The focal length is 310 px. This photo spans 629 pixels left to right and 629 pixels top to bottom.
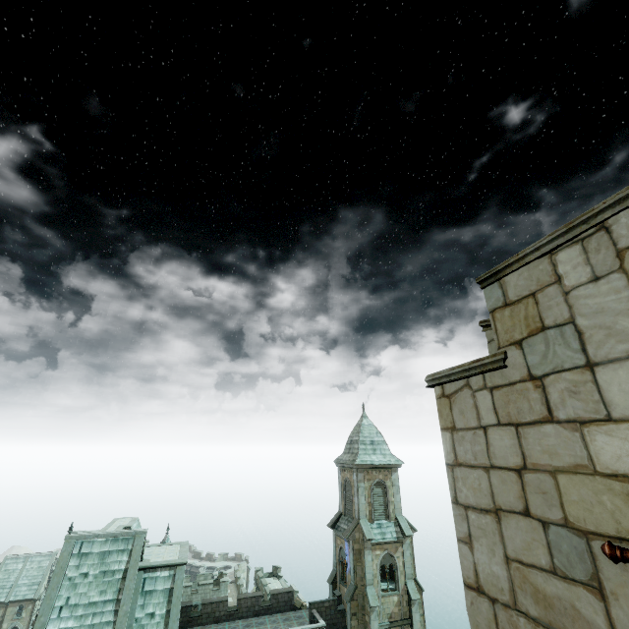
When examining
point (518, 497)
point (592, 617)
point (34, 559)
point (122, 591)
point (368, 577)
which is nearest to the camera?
point (592, 617)

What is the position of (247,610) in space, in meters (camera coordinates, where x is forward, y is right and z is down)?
(29.66, -6.35, 27.94)

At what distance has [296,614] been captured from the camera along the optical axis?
98.9 ft

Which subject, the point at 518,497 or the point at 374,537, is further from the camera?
the point at 374,537

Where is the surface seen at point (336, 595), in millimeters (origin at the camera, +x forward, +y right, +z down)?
(30406, 2138, 27128)

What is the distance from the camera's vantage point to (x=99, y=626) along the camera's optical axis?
2127cm

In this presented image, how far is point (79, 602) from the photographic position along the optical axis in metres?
21.8

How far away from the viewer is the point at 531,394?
2.66m

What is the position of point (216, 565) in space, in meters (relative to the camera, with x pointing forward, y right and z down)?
(67.81, -21.09, 54.14)

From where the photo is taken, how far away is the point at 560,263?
257cm

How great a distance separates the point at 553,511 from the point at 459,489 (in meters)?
0.96

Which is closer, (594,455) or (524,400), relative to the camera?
(594,455)

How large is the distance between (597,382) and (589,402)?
15cm

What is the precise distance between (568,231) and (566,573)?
254 centimetres

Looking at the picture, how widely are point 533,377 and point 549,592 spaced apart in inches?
61.5

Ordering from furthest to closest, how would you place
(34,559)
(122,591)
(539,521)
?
(34,559) > (122,591) > (539,521)

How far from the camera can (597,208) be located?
2.34m

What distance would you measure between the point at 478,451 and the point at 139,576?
32.5 meters

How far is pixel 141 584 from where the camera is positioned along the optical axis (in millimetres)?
24266

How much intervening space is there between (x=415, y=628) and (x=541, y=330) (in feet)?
123

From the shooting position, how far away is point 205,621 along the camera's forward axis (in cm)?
2842

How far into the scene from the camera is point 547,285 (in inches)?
104

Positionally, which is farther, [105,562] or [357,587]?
[357,587]
